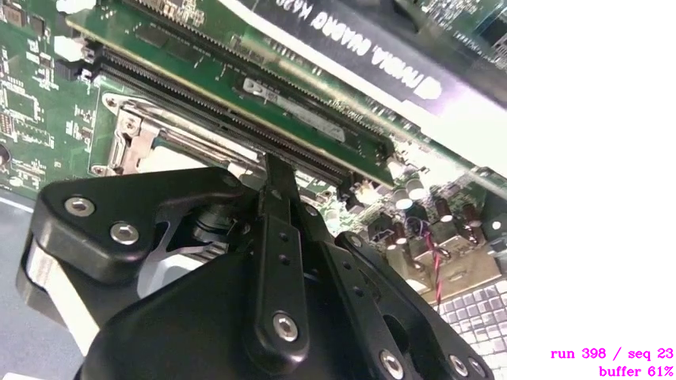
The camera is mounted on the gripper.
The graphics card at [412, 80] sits 0.061 m from the camera.
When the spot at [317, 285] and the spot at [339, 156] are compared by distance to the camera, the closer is the spot at [317, 285].
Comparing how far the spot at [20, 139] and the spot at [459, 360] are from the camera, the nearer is the spot at [459, 360].
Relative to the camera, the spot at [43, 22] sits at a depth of 0.134 m.
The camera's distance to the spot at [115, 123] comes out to 0.168 m.
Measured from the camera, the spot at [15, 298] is 0.193 m away.
